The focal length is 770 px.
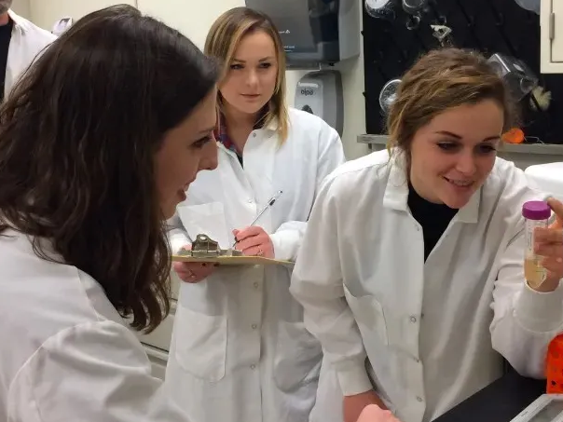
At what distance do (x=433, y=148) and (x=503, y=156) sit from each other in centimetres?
101

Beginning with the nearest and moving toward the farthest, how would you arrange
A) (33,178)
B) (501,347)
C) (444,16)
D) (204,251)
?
(33,178) < (501,347) < (204,251) < (444,16)

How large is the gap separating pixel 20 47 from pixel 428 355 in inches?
63.5

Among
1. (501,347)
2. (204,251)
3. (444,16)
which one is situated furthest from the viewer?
(444,16)

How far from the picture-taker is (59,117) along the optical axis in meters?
0.81

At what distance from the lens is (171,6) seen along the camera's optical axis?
3.14 m

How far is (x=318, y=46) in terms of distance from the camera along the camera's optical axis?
2389 millimetres

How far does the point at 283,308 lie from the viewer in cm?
182

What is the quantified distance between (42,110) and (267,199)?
1088 mm

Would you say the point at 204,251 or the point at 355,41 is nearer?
the point at 204,251

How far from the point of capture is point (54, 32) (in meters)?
3.35

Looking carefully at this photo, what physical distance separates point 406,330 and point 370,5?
127 cm

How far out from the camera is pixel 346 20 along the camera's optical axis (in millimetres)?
2444

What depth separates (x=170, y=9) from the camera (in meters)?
3.15

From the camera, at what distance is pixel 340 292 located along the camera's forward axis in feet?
4.92

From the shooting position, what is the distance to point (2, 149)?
0.85 metres

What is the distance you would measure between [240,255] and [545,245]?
27.3 inches

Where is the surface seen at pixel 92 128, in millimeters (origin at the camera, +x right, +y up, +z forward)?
(-195, 86, 803)

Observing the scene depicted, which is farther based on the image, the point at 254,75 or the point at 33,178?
the point at 254,75

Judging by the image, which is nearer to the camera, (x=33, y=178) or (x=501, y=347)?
(x=33, y=178)

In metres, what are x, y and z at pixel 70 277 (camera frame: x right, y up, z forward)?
(-0.20, -0.06, 0.75)

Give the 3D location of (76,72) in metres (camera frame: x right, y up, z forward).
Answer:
(-0.21, 0.14, 0.81)

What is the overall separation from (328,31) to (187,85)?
1.62 meters
